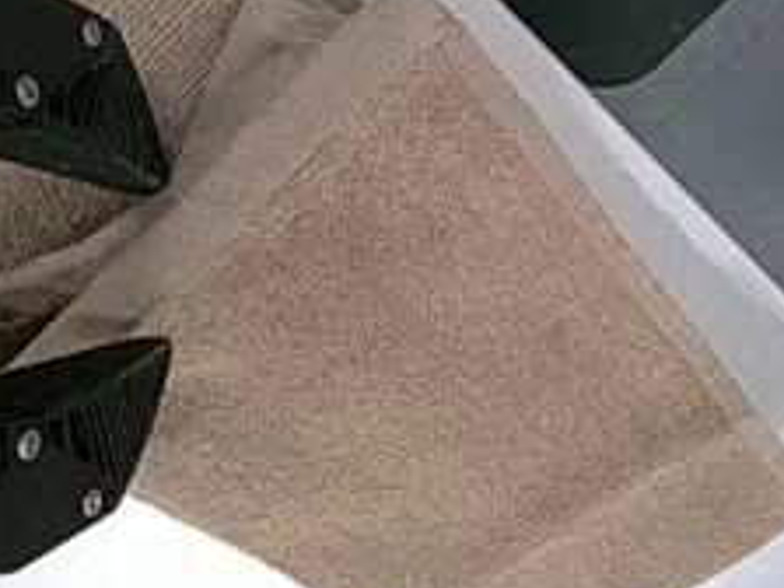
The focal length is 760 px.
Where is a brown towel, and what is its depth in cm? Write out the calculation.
Position in the image: (463, 432)
Edges: (247, 552), (615, 233)
Size in the image = sqrt((615 - 247)**2 + (552 - 233)**2) = 487 px
Physical size ~ 16.9 cm
Distance from the camera = focal length * physical size / size in the image = 760 * 16.9 / 487 = 26.4 cm
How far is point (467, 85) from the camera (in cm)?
20.3
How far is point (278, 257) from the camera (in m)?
0.21
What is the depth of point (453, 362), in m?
0.25
